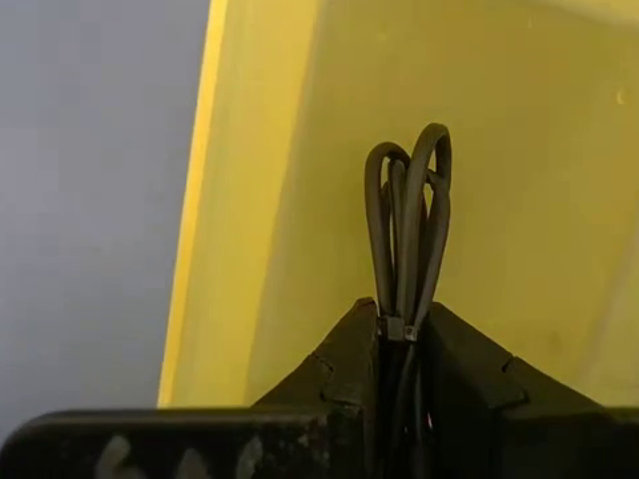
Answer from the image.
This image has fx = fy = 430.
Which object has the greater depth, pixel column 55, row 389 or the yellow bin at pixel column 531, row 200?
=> pixel column 55, row 389
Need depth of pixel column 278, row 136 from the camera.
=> 124 mm
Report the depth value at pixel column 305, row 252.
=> 134 mm
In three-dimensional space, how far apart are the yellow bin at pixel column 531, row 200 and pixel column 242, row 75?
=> 92 mm
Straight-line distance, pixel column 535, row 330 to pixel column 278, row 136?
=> 104 mm
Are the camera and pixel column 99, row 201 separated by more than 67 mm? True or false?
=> true
